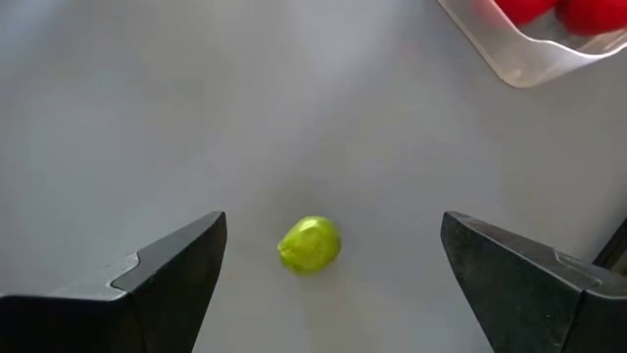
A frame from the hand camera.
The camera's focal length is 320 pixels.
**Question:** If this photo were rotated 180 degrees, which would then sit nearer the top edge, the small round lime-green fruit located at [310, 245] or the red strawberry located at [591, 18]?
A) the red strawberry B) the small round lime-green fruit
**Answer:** B) the small round lime-green fruit

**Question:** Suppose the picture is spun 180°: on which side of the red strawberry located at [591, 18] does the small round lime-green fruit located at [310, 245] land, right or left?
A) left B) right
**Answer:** B) right

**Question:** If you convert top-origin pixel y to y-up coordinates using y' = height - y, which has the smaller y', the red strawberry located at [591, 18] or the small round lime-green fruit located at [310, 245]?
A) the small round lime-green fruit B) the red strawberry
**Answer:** A) the small round lime-green fruit

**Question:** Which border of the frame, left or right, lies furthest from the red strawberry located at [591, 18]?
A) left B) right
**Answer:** A) left

